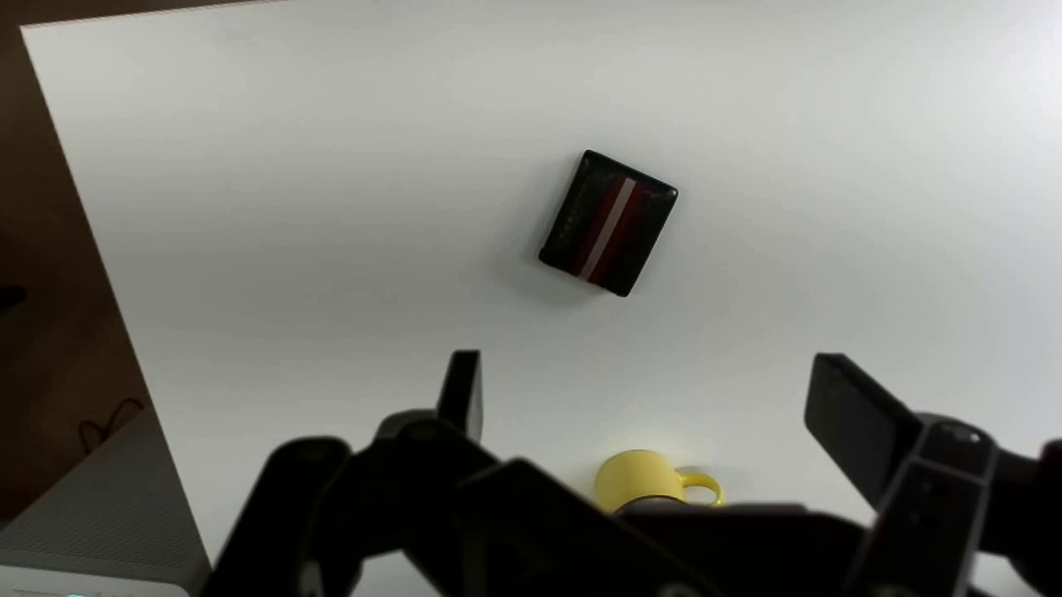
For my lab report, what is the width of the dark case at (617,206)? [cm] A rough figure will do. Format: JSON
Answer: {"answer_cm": 9}
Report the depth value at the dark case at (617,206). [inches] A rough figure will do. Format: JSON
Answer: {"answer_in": 20}
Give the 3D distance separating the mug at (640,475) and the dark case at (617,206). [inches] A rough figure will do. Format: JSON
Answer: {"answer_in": 10}
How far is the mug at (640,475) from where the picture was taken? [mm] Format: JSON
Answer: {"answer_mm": 590}
